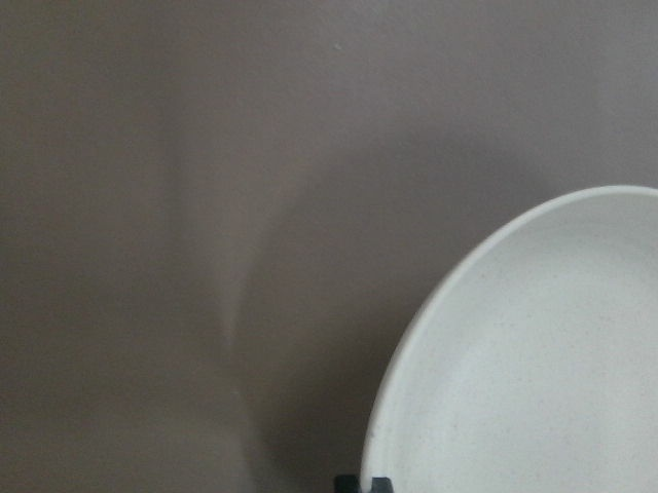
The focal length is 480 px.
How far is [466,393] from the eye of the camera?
18.5 centimetres

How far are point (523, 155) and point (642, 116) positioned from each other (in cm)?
8.5

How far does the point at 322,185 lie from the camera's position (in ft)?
0.66

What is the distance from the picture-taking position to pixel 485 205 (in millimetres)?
229

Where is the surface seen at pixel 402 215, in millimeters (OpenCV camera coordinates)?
(33, -15, 213)

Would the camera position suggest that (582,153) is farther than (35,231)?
Yes

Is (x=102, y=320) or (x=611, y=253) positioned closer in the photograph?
(x=102, y=320)

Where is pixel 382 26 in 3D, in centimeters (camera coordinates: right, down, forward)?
(2.3, -9.7, 20.8)

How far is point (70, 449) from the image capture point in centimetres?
16.9

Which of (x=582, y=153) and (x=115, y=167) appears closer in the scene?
(x=115, y=167)

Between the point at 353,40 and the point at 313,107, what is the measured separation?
35mm

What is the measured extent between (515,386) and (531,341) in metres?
0.02

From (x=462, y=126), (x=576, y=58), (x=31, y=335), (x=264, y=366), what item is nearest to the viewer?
(x=31, y=335)

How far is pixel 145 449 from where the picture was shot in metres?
0.18

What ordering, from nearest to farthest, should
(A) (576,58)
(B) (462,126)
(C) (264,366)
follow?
1. (C) (264,366)
2. (B) (462,126)
3. (A) (576,58)

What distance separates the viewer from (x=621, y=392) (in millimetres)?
205

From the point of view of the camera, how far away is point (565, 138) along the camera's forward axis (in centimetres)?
24.6

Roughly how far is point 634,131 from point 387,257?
16.5 cm

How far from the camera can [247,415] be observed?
0.19 m

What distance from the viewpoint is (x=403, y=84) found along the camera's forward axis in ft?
0.70

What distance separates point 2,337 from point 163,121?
0.09 meters

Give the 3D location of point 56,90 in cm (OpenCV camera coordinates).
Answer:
(-9.7, -5.6, 16.8)

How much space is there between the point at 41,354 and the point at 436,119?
18.6 cm
